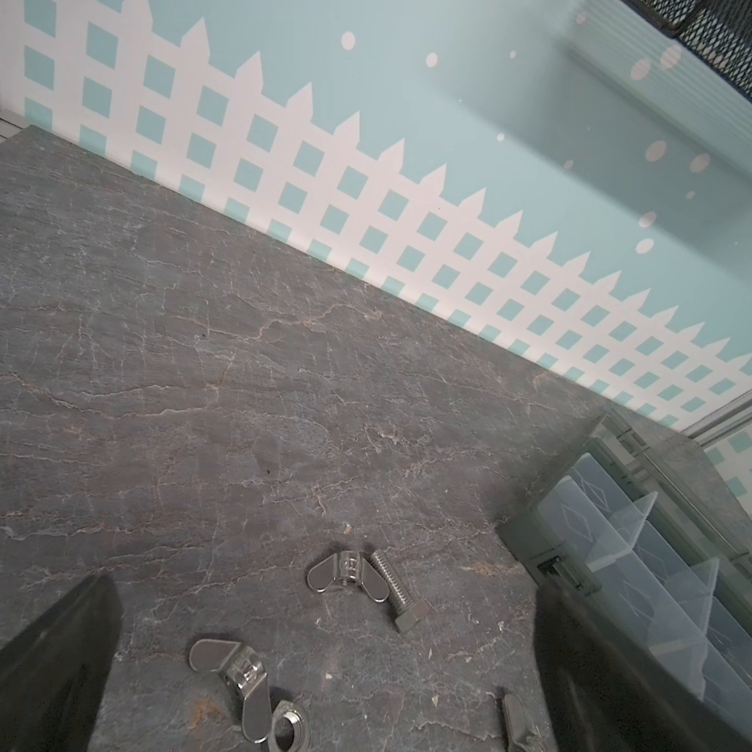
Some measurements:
**If the image is covered over from the top downward, is the wing nut at 340,572 hidden before the silver hex nut at 286,723?**
yes

**Turn the image a quarter turn counterclockwise. Which of the silver screw at 395,596 or the silver hex nut at 286,723 would then be further right?**
the silver hex nut

